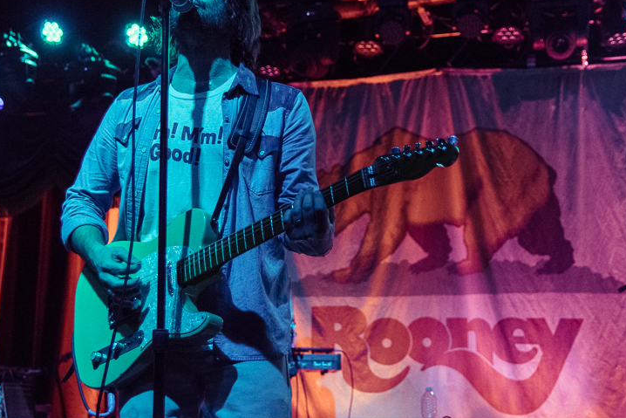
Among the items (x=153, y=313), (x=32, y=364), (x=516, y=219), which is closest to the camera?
(x=153, y=313)

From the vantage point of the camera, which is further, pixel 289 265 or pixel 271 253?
pixel 289 265

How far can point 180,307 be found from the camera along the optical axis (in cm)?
194

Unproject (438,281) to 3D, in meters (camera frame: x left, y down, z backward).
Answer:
(-1.14, 0.65, -6.62)

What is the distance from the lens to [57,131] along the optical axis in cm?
757

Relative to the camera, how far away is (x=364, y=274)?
6786 millimetres

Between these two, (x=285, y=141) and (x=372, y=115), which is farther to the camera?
(x=372, y=115)

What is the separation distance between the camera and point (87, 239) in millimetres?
2152

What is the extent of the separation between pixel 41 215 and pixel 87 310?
6782 mm

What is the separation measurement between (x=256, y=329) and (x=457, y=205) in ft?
16.3

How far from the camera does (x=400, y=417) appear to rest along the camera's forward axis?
21.0 ft

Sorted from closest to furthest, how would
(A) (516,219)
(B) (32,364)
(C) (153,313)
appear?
(C) (153,313), (A) (516,219), (B) (32,364)

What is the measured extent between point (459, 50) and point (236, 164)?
510 centimetres

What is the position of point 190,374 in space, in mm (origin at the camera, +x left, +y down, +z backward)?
(322, 436, -1953)

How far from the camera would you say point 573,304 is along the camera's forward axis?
633cm

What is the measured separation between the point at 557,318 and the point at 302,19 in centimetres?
344

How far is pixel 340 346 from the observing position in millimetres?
6669

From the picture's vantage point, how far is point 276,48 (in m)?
6.75

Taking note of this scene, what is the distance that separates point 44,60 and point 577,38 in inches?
193

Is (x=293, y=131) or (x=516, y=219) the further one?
(x=516, y=219)

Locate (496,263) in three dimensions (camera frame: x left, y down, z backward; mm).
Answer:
(-1643, 483, -6542)

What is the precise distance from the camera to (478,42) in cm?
714

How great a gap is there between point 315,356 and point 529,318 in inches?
77.0
